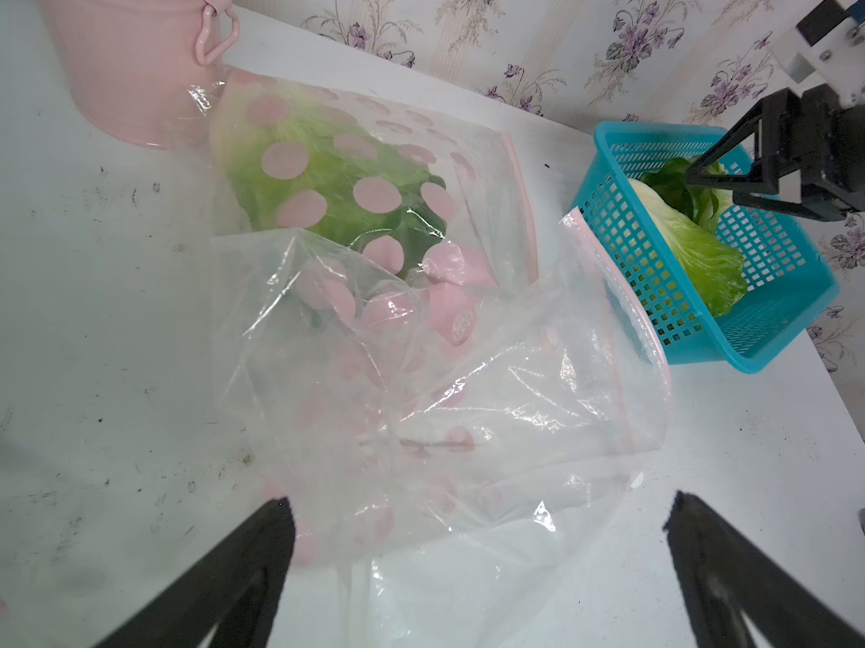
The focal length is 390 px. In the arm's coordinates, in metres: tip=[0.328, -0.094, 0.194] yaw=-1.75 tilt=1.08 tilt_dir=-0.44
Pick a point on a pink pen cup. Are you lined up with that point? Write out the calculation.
Pink pen cup: pixel (132, 29)
Going straight down, the gripper lands at: (352, 539)
Offset right in the picture ≈ -0.175 m
Offset up in the picture ≈ 0.227 m
Picture right, in the arm's axes = (cos(yaw), sin(yaw)) = (cos(-1.75), sin(-1.75)) = (-0.178, -0.984)
Picture up, in the arm's axes = (-sin(yaw), cos(yaw)) = (0.984, -0.178)
Move = offset right * picture right + offset up * picture up = -0.175 * (-0.178, -0.984) + 0.227 * (0.984, -0.178) = (0.255, 0.132) m
New position = tip + move = (0.328, -0.094) + (0.255, 0.132) = (0.583, 0.038) m
Distance to move = sqrt(0.255^2 + 0.132^2) = 0.287 m
Lined up (within 0.02 m)? 0.287 >= 0.02, so no
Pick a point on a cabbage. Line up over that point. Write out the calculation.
Cabbage: pixel (710, 262)
Going straight down, the gripper lands at: (352, 539)
Offset right in the picture ≈ 0.305 m
Offset up in the picture ≈ 0.233 m
Picture right, in the arm's axes = (cos(yaw), sin(yaw)) = (cos(-1.75), sin(-1.75)) = (-0.178, -0.984)
Picture up, in the arm's axes = (-sin(yaw), cos(yaw)) = (0.984, -0.178)
Move = offset right * picture right + offset up * picture up = 0.305 * (-0.178, -0.984) + 0.233 * (0.984, -0.178) = (0.175, -0.342) m
New position = tip + move = (0.328, -0.094) + (0.175, -0.342) = (0.503, -0.436) m
Distance to move = sqrt(0.175^2 + (-0.342)^2) = 0.384 m
Lined up already (within 0.02 m)? 0.384 >= 0.02, so no
